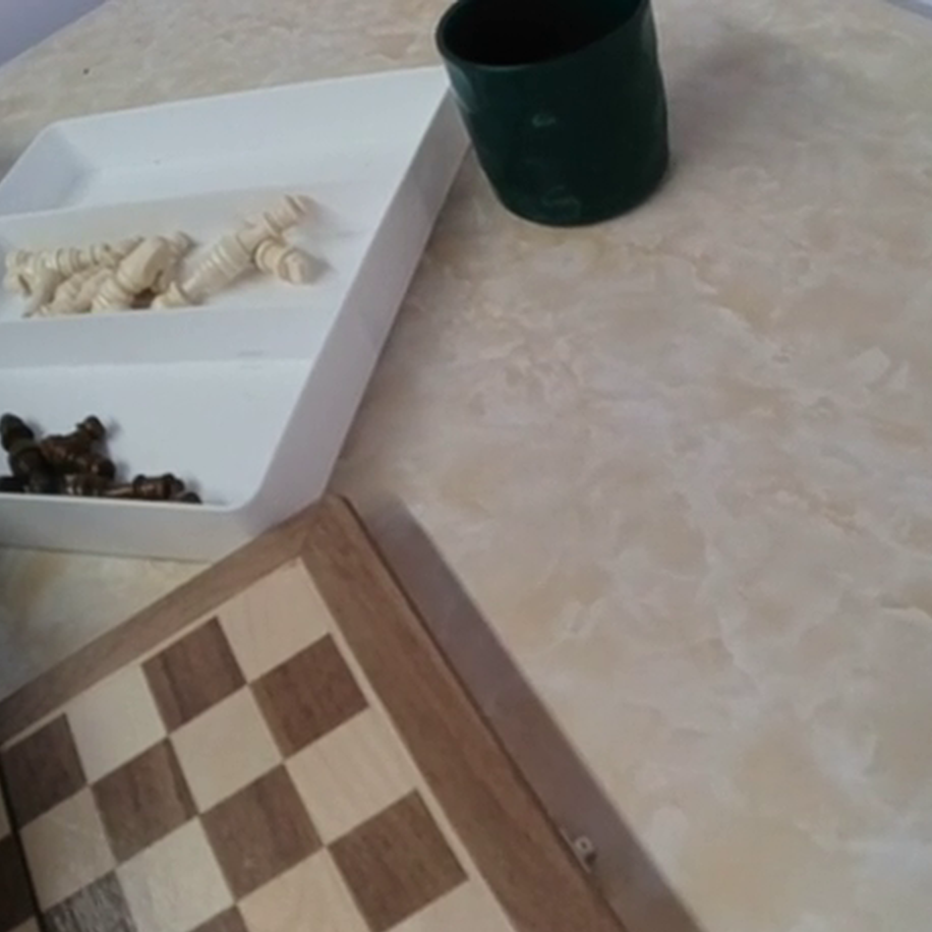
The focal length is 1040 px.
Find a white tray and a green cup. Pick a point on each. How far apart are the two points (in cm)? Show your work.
White tray: pixel (357, 306), depth ~ 39.4 cm
Green cup: pixel (552, 102), depth ~ 38.6 cm
Difference across the image ~ 10.9 cm
Depth difference = 39.4 - 38.6 = 0.8 cm
Distance = sqrt(difference across the image**2 + depth difference**2) = sqrt(10.9**2 + 0.8**2) = 10.9 cm
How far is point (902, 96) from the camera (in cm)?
45.3
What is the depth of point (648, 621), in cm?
32.1
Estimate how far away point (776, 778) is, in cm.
28.2
